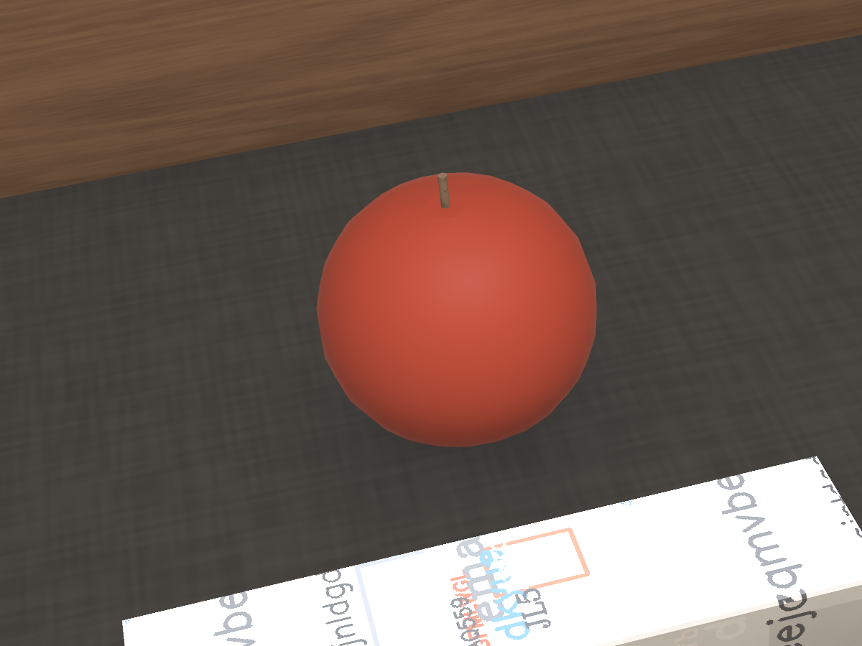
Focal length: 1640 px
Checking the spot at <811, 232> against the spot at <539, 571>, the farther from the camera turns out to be the spot at <811, 232>.
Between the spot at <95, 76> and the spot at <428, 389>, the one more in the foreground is the spot at <428, 389>.
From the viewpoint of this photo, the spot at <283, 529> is 0.466 m away.
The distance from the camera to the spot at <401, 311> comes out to 0.438 m.
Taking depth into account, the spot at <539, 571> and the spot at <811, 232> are 0.204 m apart.
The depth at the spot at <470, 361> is 0.437 m.
